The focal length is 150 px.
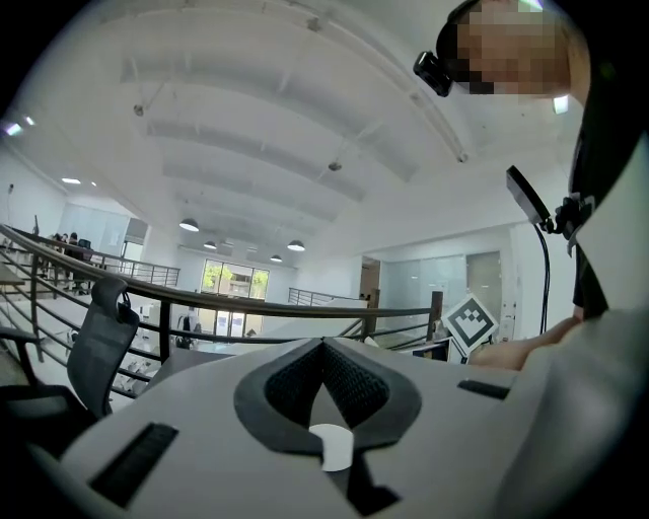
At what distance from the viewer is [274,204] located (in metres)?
4.706

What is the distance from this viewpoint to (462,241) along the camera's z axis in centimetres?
286.6

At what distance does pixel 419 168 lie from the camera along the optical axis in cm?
265.5

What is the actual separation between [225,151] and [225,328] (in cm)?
762.4

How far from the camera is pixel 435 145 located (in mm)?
1989

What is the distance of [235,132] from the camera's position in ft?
7.494

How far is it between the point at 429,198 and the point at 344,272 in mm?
3035

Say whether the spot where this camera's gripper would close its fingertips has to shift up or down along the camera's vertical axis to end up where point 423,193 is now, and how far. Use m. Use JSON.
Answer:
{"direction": "up", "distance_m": 1.429}

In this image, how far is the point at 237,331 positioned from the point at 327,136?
875.3 centimetres

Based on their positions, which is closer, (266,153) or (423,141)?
(423,141)

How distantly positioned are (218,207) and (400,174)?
557.6cm

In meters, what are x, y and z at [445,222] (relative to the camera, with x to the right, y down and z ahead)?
(2.084, -0.678, 2.230)

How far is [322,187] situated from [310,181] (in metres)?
0.364

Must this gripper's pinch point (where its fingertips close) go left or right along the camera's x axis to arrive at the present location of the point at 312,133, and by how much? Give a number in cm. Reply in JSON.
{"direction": "left", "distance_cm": 25.1}

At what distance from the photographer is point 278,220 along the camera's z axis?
227.10 inches

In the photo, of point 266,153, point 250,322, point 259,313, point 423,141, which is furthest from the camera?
point 250,322

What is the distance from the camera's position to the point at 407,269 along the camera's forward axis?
15.692ft

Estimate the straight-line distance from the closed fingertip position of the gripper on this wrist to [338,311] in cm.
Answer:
110.2

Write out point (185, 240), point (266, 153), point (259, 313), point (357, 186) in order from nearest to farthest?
1. point (259, 313)
2. point (266, 153)
3. point (357, 186)
4. point (185, 240)

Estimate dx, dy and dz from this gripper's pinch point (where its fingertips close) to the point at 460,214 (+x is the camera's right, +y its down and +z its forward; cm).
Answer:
(223.4, -83.6, 189.2)

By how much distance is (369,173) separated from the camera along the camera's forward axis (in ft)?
10.542

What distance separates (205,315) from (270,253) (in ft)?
14.482

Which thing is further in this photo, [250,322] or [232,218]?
[250,322]

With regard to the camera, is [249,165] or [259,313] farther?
[249,165]

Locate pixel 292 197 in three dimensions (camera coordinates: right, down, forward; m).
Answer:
(-1.040, -2.010, 4.519)

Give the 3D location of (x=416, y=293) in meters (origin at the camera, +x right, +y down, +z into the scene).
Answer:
(2.844, 1.014, 4.367)

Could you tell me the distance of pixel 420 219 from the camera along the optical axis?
8.725 ft
